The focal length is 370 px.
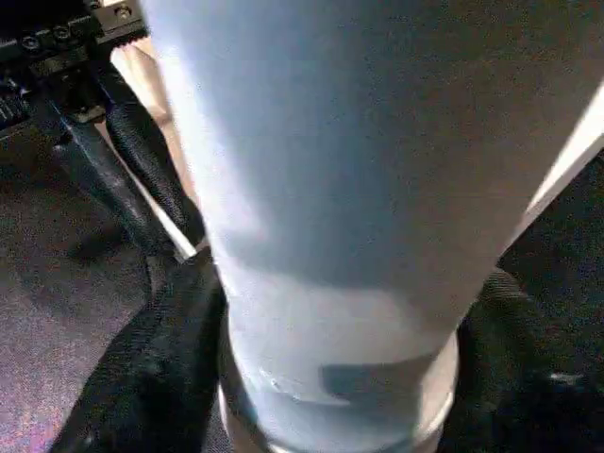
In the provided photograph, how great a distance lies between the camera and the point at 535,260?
208mm

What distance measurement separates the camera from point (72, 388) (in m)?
0.156

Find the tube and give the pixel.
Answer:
(330, 190)

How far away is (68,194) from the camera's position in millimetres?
229

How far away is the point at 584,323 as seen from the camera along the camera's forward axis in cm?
18.5

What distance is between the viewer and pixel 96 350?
16.7cm
